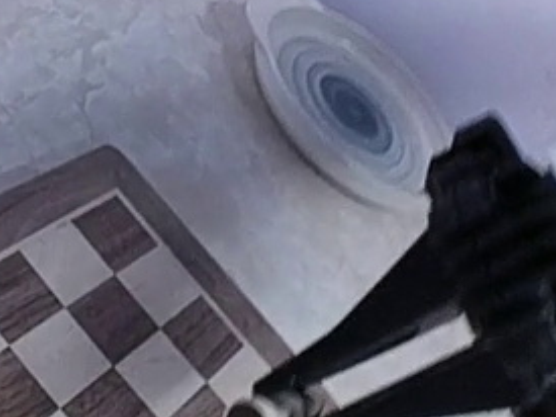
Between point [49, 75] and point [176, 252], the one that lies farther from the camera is point [49, 75].
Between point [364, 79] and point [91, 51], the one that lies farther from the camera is point [364, 79].
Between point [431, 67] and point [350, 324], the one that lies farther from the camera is point [431, 67].
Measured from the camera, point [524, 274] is 17.6 centimeters away.
